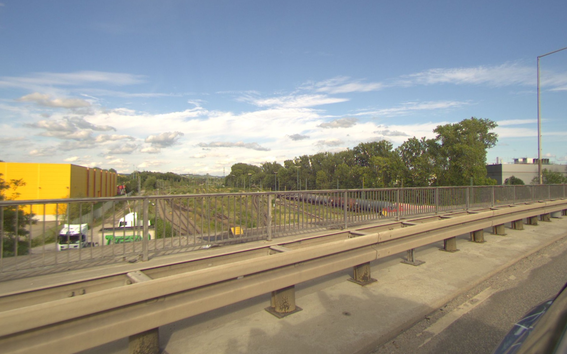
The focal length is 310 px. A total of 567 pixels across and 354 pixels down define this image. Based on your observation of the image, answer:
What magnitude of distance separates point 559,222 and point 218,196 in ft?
32.6

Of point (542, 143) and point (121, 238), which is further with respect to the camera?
point (121, 238)

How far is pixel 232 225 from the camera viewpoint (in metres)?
68.4

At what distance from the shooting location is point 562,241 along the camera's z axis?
6.96m

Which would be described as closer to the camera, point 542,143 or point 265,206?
point 265,206

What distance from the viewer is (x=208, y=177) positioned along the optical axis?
2557 inches

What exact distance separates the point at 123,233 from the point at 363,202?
39252 mm

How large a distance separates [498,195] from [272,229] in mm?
50789

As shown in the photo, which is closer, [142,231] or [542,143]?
[542,143]

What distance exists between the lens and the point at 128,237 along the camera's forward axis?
39.9 metres

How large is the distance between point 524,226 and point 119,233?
4199 cm

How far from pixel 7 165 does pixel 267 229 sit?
63.2 m

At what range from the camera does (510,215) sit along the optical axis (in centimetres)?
677

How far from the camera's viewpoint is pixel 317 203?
286 inches

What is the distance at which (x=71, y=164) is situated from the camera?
252 ft

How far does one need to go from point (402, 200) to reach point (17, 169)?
91118 mm

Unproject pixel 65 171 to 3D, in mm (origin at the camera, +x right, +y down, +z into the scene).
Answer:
(-54216, -1399, 75422)

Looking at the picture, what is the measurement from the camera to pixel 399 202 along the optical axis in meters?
9.56

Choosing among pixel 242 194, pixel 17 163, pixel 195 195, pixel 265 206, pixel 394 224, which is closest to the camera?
pixel 195 195

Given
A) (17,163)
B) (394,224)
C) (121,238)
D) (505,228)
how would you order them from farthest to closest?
(17,163) > (121,238) > (394,224) > (505,228)

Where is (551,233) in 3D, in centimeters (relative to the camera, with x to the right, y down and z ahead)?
(649, 131, 761)

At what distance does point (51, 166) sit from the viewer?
7424cm

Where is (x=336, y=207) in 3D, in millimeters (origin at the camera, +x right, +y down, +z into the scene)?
(1319, 732, 7710)
